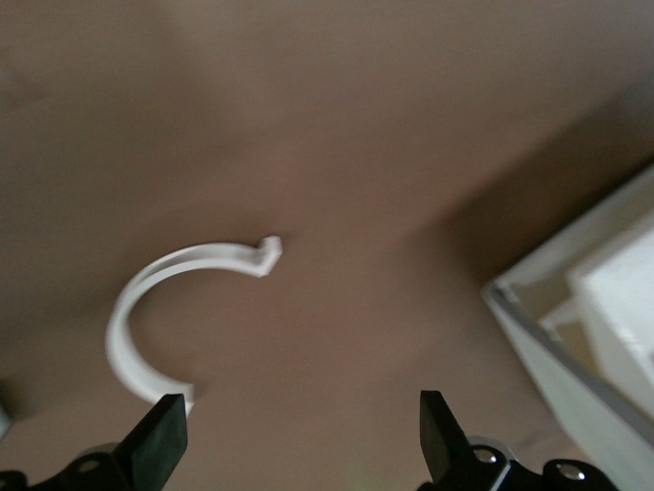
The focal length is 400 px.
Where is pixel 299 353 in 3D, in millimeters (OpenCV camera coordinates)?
(-31, 104, 400)

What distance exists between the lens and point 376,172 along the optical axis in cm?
33.2

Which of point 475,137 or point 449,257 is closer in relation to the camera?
point 475,137

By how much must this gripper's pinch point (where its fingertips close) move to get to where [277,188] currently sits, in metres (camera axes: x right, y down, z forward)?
(-0.032, -0.111, 0.150)

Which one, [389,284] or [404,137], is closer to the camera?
[404,137]

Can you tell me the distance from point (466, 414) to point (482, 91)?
413mm

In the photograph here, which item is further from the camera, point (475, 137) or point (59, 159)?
point (475, 137)

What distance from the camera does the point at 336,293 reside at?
37.8 centimetres

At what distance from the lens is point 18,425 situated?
347 millimetres

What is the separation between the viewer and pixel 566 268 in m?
0.419

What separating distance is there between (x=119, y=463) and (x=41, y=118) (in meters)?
0.235

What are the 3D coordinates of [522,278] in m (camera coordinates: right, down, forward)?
(0.202, 0.030, 0.414)

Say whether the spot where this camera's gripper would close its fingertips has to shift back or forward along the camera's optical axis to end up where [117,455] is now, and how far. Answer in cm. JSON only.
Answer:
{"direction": "back", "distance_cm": 5.0}

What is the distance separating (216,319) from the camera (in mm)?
354

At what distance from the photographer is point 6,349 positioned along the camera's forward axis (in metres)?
0.313

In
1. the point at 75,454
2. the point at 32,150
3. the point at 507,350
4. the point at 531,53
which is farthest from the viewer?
the point at 507,350

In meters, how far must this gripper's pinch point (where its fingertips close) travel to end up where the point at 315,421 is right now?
0.320

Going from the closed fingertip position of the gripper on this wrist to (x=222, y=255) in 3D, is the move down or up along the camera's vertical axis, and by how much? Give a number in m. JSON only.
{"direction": "up", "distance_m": 0.058}

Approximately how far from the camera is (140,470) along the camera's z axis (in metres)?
0.116

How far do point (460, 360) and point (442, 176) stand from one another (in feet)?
0.789

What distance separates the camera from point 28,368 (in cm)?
32.5

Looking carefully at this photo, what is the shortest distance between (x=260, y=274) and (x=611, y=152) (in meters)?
0.365

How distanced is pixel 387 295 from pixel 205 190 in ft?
0.660

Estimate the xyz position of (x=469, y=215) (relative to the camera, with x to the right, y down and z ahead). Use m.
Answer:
(0.134, -0.033, 0.380)

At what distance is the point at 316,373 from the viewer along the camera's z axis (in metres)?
0.419

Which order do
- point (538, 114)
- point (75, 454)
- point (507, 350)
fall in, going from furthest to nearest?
point (507, 350) → point (75, 454) → point (538, 114)

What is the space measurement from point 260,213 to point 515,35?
0.812 ft
